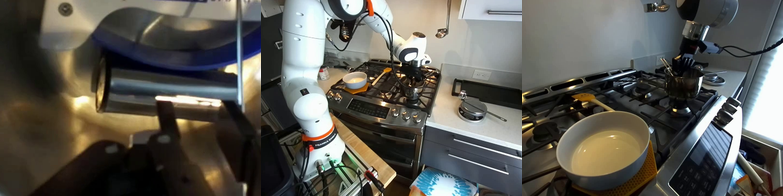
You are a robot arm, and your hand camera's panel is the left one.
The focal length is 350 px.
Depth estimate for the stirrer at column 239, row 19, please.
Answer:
About 0.184 m from the camera.
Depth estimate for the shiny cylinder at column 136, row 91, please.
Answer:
About 0.190 m from the camera.
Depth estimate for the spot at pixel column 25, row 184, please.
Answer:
About 0.139 m from the camera.
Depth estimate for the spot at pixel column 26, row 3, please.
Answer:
About 0.170 m from the camera.
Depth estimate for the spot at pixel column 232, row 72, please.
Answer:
About 0.210 m from the camera.
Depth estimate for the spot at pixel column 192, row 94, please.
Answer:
About 0.197 m from the camera.
